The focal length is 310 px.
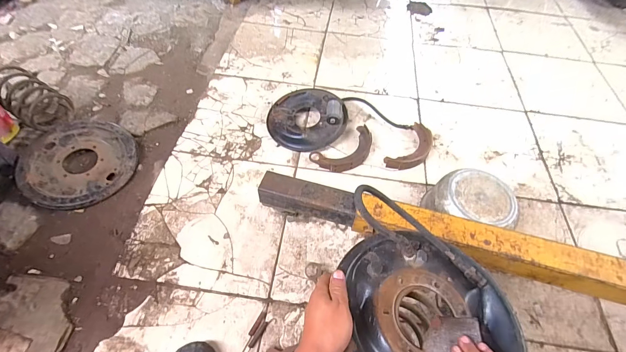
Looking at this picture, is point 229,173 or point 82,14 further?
point 82,14

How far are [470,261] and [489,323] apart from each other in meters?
0.092

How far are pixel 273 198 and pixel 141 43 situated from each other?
1.058 meters

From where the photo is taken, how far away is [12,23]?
1.328m

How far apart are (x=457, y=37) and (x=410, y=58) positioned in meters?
0.302

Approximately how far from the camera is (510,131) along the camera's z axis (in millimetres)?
1090

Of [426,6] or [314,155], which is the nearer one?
[314,155]

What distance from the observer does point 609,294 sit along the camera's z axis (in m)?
0.653

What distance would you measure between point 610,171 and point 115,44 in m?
1.890

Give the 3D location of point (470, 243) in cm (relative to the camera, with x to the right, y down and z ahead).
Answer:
(33.5, 14.3, 66.2)

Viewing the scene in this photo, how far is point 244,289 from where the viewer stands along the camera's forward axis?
29.58 inches

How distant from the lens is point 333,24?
1442mm

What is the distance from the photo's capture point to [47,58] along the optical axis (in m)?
1.220

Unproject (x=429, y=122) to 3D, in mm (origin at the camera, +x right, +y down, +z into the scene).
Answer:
(412, -188, 1096)

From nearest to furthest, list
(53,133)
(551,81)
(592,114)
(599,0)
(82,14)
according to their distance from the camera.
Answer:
(53,133) < (592,114) < (551,81) < (82,14) < (599,0)

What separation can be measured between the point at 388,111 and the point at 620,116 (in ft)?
2.818

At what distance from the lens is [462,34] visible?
4.714 feet

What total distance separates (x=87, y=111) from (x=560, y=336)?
4.959ft

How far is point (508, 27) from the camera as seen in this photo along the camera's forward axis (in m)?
1.462

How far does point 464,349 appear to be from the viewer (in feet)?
1.329

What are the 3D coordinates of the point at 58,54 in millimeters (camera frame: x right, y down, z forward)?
(-1019, -487, 1244)

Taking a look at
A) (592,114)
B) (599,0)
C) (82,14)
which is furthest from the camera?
(599,0)

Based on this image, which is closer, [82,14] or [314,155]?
[314,155]
